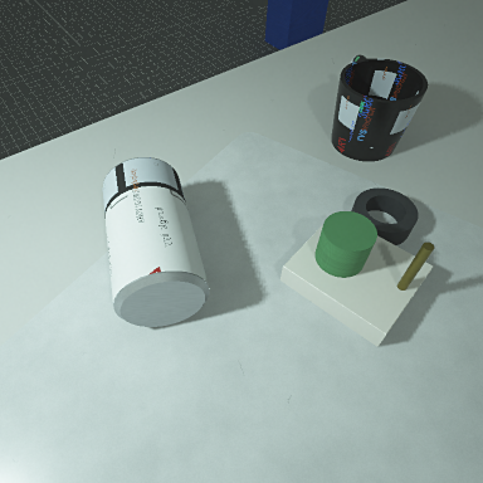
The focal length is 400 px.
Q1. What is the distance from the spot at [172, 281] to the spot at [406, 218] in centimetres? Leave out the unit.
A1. 20.6

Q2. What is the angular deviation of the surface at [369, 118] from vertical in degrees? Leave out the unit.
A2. 5

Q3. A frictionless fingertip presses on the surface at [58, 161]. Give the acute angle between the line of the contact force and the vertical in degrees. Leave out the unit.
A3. 0

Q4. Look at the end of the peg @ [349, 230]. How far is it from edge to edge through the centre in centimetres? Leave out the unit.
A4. 3.7

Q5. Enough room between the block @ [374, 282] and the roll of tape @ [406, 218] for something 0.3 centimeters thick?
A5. Yes

